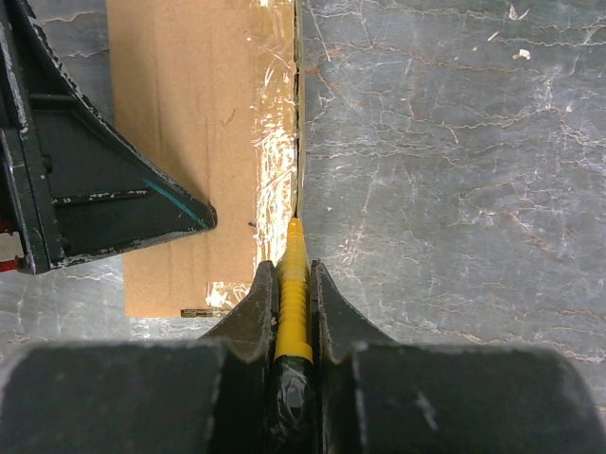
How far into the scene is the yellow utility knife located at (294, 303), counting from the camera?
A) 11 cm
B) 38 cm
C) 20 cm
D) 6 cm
A)
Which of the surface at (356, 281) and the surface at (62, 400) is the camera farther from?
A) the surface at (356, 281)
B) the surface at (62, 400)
A)
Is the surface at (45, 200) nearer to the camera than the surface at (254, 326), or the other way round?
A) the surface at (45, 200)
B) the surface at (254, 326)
B)
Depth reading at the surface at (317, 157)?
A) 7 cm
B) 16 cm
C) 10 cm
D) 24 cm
D)
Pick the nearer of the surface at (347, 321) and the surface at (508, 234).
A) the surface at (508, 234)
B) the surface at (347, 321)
B)
